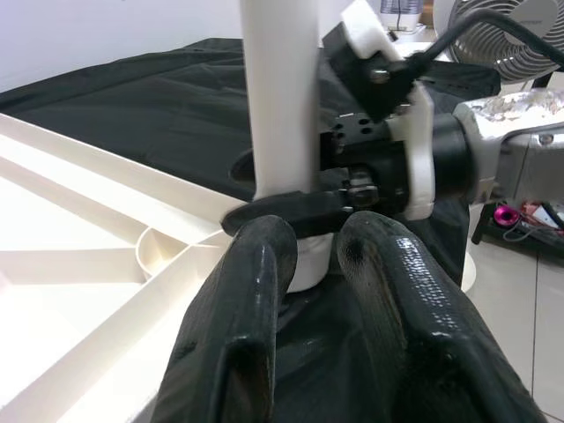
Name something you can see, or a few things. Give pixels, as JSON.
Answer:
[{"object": "fan", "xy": [503, 35]}]

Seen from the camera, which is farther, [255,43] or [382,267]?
[255,43]

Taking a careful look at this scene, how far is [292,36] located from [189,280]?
0.138 meters

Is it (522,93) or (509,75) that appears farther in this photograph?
(509,75)

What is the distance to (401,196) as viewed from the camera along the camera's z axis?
0.186 meters

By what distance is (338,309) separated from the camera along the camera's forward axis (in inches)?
9.29

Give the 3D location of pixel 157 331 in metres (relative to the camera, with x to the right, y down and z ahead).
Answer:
(-0.064, 0.060, 0.179)

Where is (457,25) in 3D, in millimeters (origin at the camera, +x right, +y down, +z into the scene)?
(71, -77, 148)

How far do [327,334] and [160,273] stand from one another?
0.107m

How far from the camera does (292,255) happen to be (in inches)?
3.77

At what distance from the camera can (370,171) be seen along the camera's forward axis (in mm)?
187

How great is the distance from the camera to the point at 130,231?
0.256 m

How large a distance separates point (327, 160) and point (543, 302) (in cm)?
108.0

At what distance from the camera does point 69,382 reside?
5.67 inches

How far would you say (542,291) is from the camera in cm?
101.6

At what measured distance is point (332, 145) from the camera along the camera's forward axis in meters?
0.199

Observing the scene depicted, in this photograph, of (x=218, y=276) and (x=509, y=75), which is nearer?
(x=218, y=276)

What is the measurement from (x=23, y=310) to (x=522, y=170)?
0.975 feet
